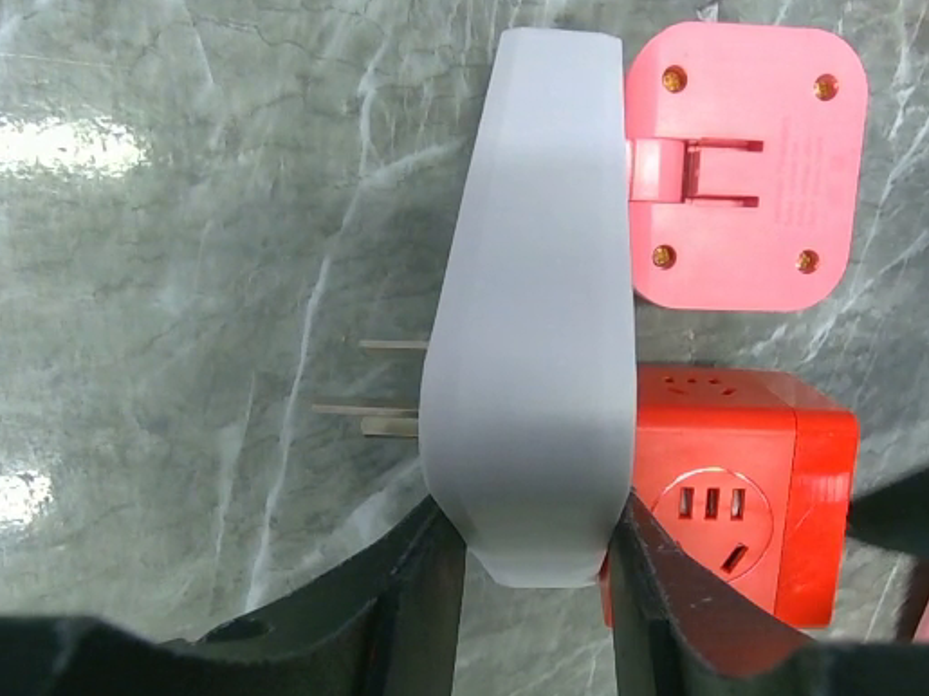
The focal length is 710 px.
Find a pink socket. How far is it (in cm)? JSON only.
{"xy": [742, 116], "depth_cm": 17.3}
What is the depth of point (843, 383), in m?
0.288
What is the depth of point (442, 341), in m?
0.115
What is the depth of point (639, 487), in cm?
16.4
